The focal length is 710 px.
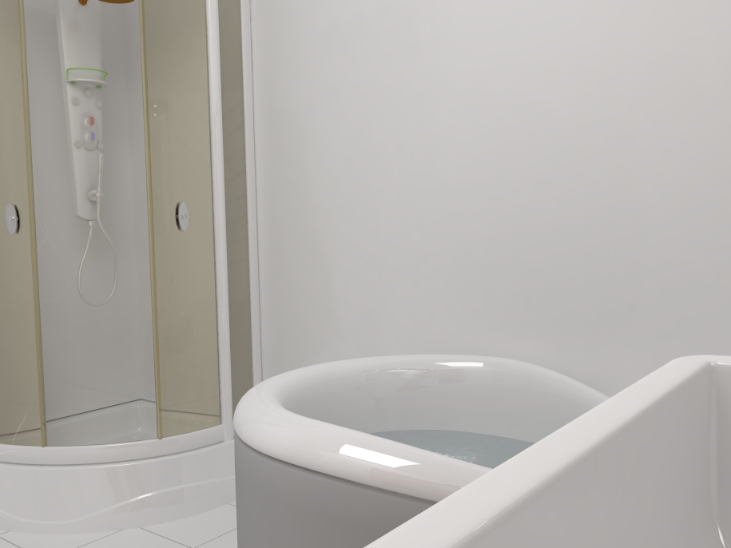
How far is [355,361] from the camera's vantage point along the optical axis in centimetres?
220

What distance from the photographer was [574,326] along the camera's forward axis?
7.06 feet

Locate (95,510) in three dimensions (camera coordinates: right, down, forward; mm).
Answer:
(-964, 843, 2535)

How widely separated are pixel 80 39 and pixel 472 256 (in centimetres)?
194

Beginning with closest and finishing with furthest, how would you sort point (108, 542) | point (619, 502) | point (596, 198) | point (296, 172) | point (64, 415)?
point (619, 502) < point (596, 198) < point (108, 542) < point (296, 172) < point (64, 415)

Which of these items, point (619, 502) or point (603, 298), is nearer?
point (619, 502)

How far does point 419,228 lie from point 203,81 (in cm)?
101

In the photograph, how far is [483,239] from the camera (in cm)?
232

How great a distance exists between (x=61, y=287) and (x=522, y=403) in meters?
2.15

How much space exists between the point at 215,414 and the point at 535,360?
127 cm

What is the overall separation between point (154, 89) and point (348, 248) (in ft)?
2.95

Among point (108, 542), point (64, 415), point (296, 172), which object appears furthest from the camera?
point (64, 415)

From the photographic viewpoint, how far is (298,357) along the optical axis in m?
2.86

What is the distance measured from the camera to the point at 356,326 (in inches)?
105

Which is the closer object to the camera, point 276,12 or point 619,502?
point 619,502

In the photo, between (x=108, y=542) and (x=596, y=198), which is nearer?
(x=596, y=198)

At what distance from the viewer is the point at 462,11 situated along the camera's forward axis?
231 cm

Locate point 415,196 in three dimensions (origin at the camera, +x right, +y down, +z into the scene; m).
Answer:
(0.18, -0.27, 2.47)

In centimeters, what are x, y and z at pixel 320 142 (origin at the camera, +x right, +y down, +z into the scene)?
(-17, -50, 272)

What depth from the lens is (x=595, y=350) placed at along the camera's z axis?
211 cm

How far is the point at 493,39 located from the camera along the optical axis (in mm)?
2251

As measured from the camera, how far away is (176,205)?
8.57 ft

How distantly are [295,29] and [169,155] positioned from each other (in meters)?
0.70
